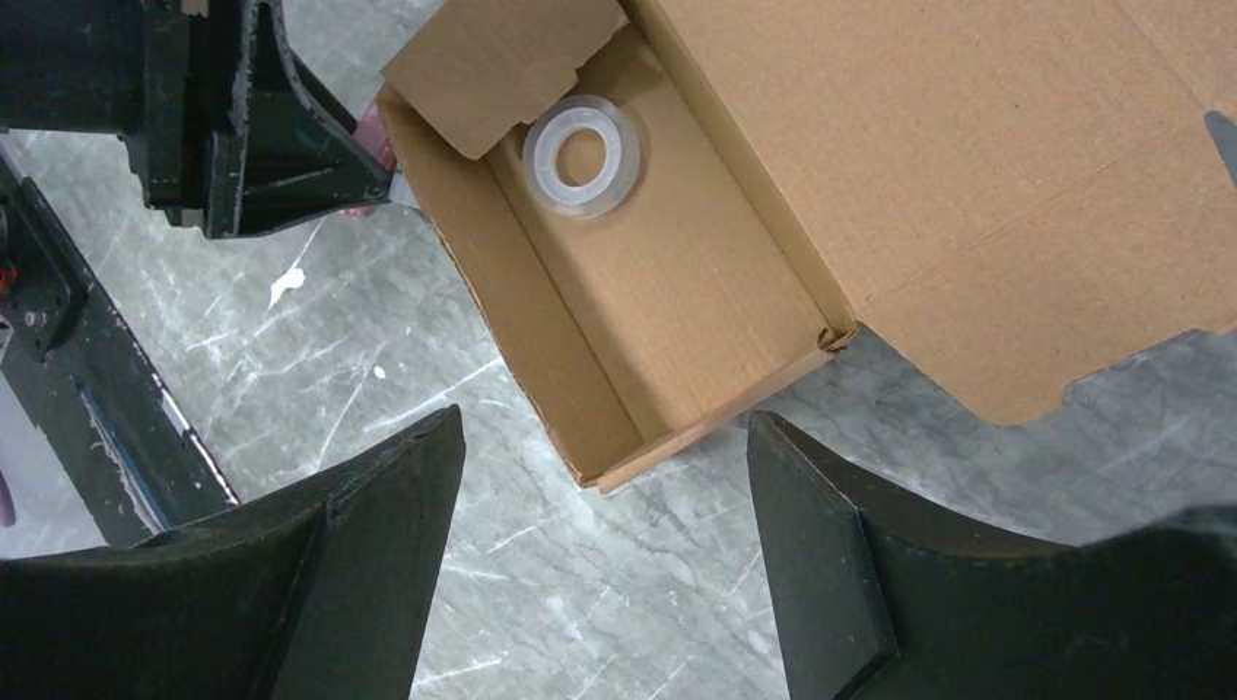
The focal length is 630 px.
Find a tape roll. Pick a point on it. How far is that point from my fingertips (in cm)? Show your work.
Where the fingertips would meet: pixel (605, 426), depth: about 14.9 cm
Tape roll: pixel (585, 113), depth: about 26.2 cm
Forward = object depth - fingertip depth = 26.2 - 14.9 = 11.3 cm
Right of the fingertips: about -1.3 cm
Down from the fingertips: about -11.6 cm
Straight-line distance = sqrt(forward^2 + right^2 + down^2) = sqrt(11.3^2 + (-1.3)^2 + (-11.6)^2) = 16.2 cm
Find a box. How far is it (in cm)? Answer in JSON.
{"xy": [934, 171], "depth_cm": 16.8}
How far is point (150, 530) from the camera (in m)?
0.398
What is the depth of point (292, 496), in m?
0.092
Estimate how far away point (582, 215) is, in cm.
26.3
